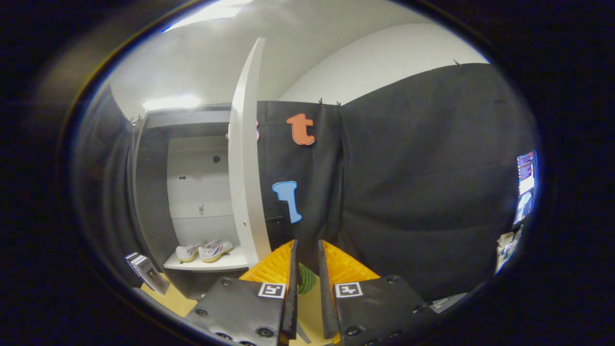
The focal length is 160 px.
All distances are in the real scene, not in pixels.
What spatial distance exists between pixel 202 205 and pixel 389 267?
1.09 metres

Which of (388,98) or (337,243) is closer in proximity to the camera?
(388,98)

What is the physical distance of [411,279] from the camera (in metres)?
0.56

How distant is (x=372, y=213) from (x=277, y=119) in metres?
0.92

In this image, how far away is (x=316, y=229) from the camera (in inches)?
39.87

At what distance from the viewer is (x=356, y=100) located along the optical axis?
92.6cm

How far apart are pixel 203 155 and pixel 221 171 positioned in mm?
131

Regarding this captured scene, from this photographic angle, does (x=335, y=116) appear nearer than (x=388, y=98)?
No

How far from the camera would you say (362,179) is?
933 millimetres

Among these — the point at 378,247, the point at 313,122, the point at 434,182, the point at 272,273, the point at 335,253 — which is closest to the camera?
the point at 272,273

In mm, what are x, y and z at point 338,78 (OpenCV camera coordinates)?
(247, -1030, 1117)

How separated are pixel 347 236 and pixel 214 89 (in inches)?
100.30

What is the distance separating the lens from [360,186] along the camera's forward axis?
948 millimetres

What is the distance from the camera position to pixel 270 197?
95.9 centimetres

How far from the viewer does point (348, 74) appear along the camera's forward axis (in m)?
1.02

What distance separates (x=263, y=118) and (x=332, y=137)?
0.51 metres

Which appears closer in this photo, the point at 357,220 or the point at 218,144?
the point at 218,144

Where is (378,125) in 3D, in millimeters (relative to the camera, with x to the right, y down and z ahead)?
(390, -357, 809)

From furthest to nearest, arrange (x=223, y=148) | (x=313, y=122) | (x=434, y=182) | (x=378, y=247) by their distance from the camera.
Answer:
1. (x=313, y=122)
2. (x=378, y=247)
3. (x=223, y=148)
4. (x=434, y=182)

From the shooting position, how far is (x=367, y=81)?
2.876 feet

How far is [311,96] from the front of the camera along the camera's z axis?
1.47 meters

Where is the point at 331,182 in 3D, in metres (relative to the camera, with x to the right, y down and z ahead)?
(0.134, 0.025, 1.047)

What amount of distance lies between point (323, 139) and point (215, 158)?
708 mm
